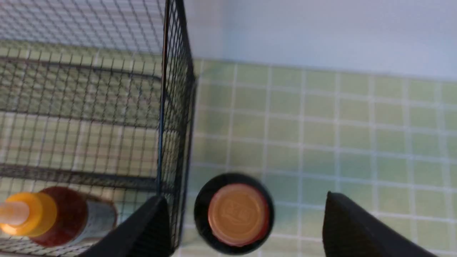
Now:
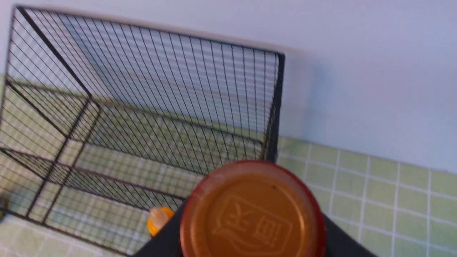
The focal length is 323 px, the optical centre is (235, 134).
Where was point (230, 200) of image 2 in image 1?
moved
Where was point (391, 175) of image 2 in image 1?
[329, 85]
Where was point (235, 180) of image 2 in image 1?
moved
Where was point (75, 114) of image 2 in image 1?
out of view
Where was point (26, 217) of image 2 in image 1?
out of view
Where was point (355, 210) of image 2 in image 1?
[294, 134]
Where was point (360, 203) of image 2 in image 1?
[299, 124]
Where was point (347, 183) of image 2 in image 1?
[283, 103]
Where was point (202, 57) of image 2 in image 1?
out of view
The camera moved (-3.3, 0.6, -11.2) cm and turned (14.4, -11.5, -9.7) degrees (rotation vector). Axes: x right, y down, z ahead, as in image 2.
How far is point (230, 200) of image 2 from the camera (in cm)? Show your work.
In image 1: it moved, so can't triangulate
Depth: about 7.4 cm
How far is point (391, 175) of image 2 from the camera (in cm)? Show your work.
In image 1: (329, 85)
Lens distortion: small
Without the rotation = (329, 85) rotated by (-14.4, 11.5, 9.7) degrees = (405, 190)
Disparity in y = 190 - 175 = 15 px
Pixels from centre = 190 - 134 = 56 px
Depth = (focal length * move down - pixels from centre * move ahead) / disparity = (323 * 0.6 - 56 * (-11.2)) / 15 = (193.8 - (-627.2)) / 15 = 821 / 15 = 54.7 cm
